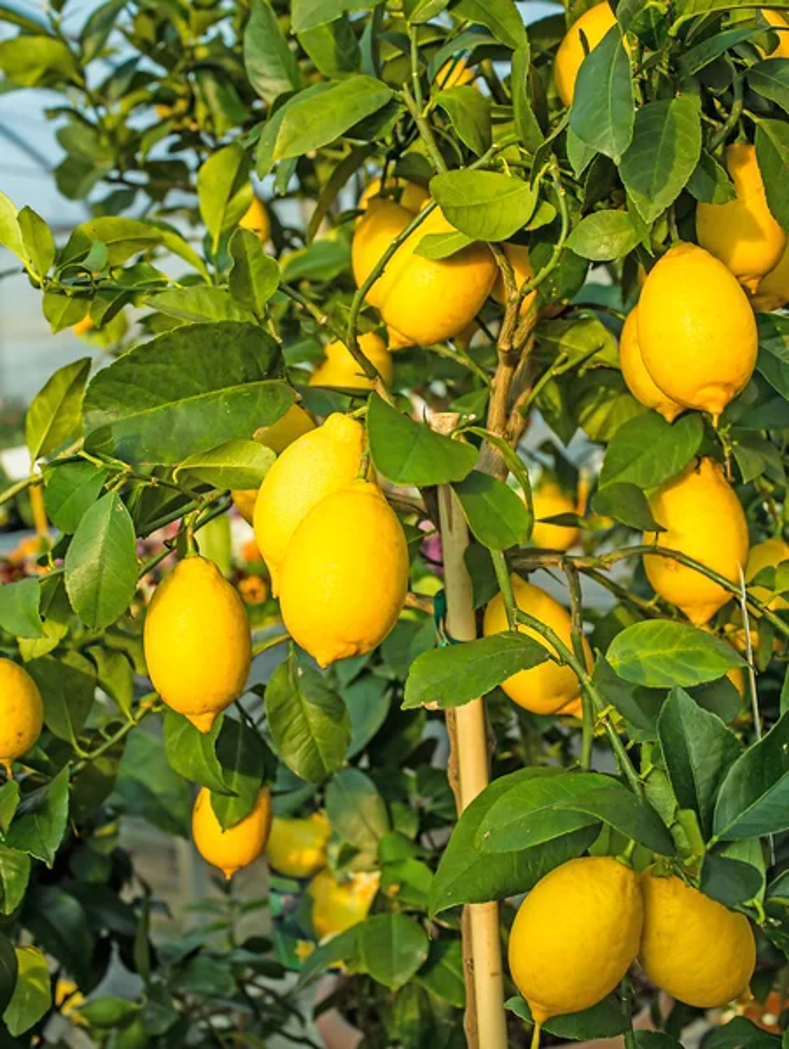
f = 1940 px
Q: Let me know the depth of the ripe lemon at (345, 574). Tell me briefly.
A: Approximately 873mm.
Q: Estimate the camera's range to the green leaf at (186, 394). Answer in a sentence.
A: That's 938mm.
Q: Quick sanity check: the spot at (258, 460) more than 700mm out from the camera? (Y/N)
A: Y
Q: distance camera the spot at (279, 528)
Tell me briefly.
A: Roughly 923mm.
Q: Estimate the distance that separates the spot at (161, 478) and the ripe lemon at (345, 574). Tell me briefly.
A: About 192mm apart.
